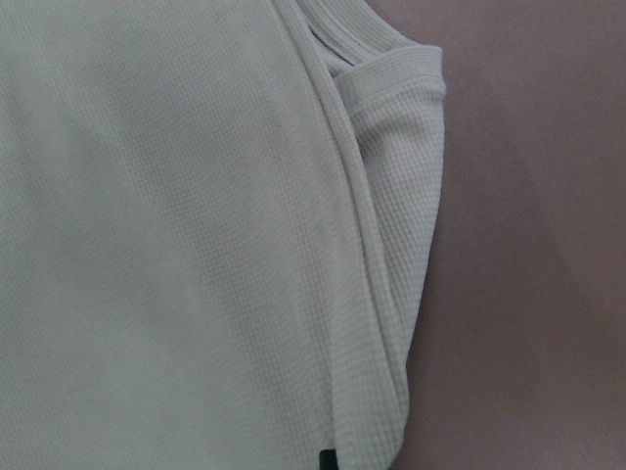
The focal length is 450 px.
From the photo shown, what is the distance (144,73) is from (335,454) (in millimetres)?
188

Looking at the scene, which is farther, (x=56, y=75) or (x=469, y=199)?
(x=56, y=75)

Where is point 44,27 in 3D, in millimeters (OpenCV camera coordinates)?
(-133, -101, 221)

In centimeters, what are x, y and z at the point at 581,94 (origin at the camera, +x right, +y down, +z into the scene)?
(11.7, -6.1, 19.7)

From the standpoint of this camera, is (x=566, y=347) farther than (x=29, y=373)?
No

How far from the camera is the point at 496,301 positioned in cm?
19.5

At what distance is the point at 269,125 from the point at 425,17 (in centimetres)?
8.7

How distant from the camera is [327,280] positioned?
0.616 feet

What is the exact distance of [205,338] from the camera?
202 millimetres

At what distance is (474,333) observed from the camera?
19.5 centimetres

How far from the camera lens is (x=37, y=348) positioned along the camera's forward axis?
0.22 m

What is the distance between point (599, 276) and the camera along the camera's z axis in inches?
7.53

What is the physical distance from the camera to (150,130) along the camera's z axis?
0.698 feet

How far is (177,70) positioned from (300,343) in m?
0.14

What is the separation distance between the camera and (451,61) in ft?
0.67

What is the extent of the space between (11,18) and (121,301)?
15.0cm

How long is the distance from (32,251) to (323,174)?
14.7 centimetres

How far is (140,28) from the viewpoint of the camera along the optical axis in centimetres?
21.4

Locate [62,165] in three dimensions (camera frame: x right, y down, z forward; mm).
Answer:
(-123, -33, 220)

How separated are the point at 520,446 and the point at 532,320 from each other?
53 mm

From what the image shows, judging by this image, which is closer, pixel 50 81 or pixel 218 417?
pixel 218 417
